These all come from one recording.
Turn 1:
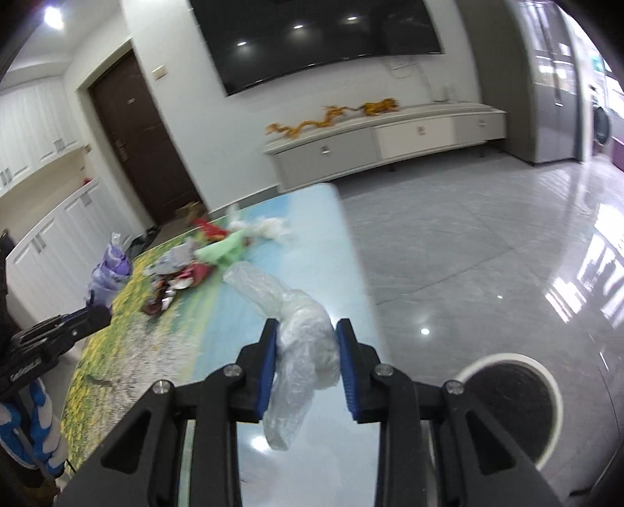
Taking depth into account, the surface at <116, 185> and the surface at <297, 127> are 188 centimeters apart.
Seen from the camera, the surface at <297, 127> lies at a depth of 127 centimeters.
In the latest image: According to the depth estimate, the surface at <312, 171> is 131 centimeters from the camera.
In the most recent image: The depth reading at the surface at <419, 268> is 81 centimeters.
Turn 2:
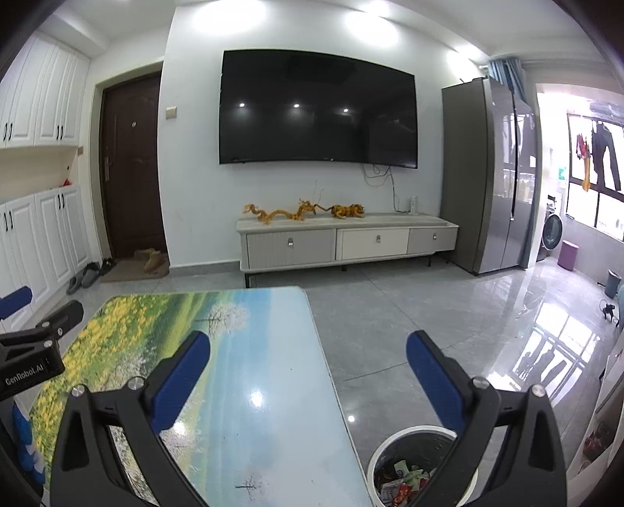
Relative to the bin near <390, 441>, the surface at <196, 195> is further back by 113 centimeters.
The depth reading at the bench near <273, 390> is 31 centimeters.
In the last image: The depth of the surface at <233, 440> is 23 centimeters.
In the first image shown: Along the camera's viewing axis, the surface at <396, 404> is 6 centimeters out.
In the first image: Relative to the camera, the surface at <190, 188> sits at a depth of 209 centimeters.
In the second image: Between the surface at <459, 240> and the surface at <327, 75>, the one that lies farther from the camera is the surface at <459, 240>.
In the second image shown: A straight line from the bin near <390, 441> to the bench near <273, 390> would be 30 centimeters long.
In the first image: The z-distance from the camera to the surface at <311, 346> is 10 centimeters.
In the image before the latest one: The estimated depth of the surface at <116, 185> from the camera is 171 centimeters.
